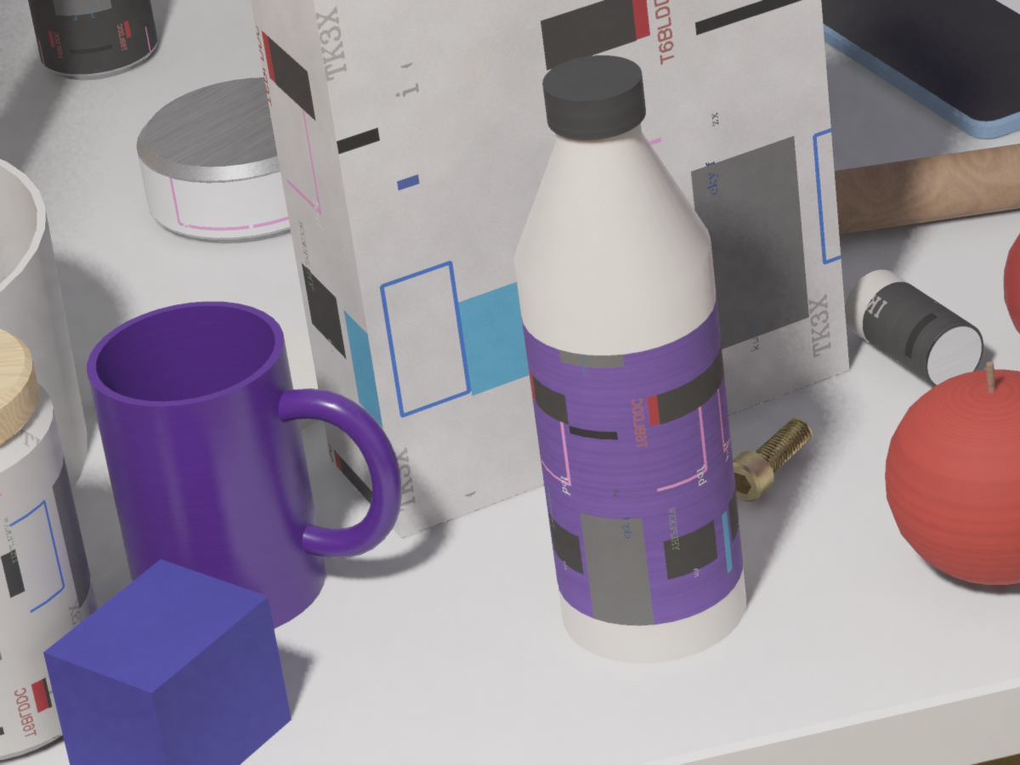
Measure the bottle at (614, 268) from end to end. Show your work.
Physical size ≈ 20.1 cm
Endpoints: (588, 56), (663, 661)
Size in the image = √((663 − 588)² + (661 − 56)²) = 610 px
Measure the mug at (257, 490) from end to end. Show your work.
Physical size ≈ 10.9 cm
Endpoints: (217, 301), (286, 622)
Size in the image = √((286 − 217)² + (622 − 301)²) = 328 px
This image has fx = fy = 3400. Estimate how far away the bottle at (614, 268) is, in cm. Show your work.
Depth = focal length × physical size / size in the image = 3400 × 20.1 / 610 = 112.0 cm
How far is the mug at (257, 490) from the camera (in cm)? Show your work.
Depth = focal length × physical size / size in the image = 3400 × 10.9 / 328 = 113.0 cm
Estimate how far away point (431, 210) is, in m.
1.116
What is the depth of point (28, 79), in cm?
151.6
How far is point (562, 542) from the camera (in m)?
1.086
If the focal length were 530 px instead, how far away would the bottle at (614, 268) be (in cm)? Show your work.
Depth = focal length × physical size / size in the image = 530 × 20.1 / 610 = 17.5 cm
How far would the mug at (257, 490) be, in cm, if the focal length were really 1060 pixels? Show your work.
Depth = focal length × physical size / size in the image = 1060 × 10.9 / 328 = 35.2 cm
